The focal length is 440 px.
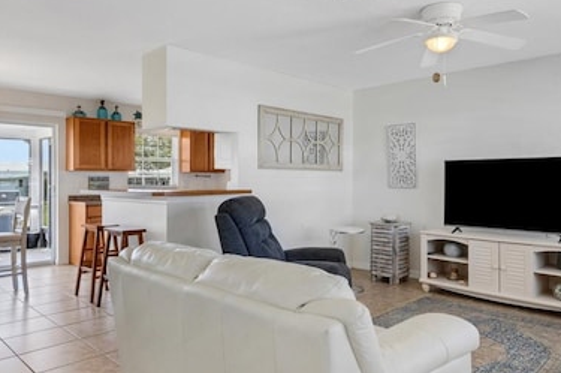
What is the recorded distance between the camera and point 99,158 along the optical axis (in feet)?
20.8

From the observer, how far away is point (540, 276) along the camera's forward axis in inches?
164

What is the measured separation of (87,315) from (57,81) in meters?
2.87

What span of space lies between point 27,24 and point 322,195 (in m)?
3.51

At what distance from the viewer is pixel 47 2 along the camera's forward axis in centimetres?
289

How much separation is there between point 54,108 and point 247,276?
552 cm

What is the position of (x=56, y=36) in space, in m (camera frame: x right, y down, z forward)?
(-1.82, -1.22, 3.59)

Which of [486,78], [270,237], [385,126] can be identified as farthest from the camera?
[385,126]

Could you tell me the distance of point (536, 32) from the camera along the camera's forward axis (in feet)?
11.6

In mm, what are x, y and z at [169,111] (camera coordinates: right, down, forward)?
(-969, -659, 3886)

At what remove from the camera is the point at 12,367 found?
9.46ft

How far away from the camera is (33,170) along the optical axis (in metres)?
6.31

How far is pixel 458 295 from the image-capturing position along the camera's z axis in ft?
15.1

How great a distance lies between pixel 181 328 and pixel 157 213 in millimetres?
2470

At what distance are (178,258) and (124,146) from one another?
5111mm

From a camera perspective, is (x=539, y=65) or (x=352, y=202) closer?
(x=539, y=65)

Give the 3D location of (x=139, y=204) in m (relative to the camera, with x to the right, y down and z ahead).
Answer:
(-1.36, 0.17, 4.33)

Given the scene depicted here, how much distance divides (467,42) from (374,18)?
3.95 ft

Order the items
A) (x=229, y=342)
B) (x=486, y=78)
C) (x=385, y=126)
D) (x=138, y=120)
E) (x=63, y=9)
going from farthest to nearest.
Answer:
(x=138, y=120) → (x=385, y=126) → (x=486, y=78) → (x=63, y=9) → (x=229, y=342)

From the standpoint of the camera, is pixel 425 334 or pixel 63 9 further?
pixel 63 9

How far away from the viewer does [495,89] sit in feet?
15.1

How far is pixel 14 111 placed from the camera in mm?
5729

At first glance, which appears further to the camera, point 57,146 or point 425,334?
point 57,146
